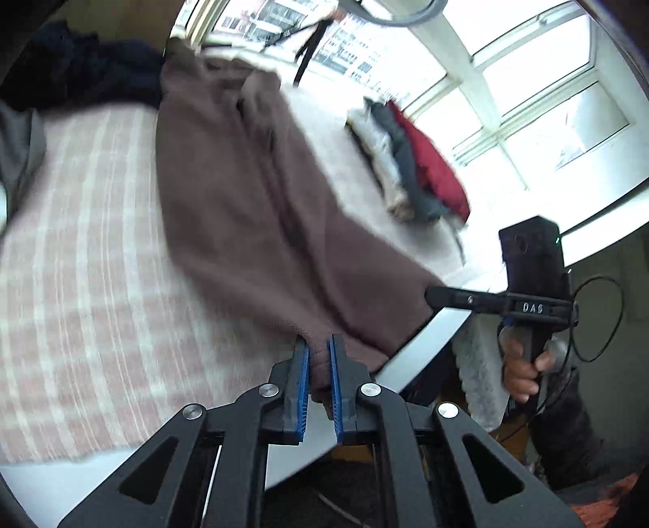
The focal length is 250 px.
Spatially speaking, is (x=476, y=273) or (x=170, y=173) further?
(x=476, y=273)

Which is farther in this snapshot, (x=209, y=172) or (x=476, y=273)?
(x=476, y=273)

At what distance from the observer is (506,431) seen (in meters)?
0.17

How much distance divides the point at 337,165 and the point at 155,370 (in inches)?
15.37

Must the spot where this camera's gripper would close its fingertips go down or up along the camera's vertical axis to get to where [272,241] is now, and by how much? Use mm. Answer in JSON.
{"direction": "up", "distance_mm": 63}

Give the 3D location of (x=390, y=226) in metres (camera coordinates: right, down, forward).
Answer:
(0.119, -0.080, 0.415)

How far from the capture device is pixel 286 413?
0.07 meters

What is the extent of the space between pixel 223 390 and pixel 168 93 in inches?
14.20

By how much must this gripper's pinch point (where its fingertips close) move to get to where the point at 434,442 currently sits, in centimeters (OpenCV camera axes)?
(3.5, 1.7, -7.2)

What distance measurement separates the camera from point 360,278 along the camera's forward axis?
212mm

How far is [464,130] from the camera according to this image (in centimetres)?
103.5

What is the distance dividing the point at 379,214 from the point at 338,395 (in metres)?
0.37

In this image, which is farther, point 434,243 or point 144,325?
point 434,243

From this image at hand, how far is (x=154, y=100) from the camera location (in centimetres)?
22.3

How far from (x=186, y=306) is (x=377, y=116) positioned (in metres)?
0.50

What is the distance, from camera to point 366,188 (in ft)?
1.37

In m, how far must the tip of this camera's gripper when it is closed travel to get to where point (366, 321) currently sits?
0.08

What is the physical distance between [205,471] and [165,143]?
0.31 m

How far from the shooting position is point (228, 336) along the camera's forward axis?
0.20m

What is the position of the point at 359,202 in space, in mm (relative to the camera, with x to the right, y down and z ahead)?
(61, -113, 386)

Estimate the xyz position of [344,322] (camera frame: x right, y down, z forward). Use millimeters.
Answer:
(18, 39, 196)

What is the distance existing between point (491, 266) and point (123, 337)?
102.6 cm

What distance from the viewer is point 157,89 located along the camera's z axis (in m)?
0.21

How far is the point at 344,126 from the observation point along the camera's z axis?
485 mm

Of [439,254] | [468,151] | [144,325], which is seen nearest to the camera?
[144,325]

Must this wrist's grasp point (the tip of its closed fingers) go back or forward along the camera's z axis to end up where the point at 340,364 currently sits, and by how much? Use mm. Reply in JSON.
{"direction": "back", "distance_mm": 34}

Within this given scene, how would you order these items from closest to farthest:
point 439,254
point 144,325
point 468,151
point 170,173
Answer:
point 144,325 < point 170,173 < point 439,254 < point 468,151
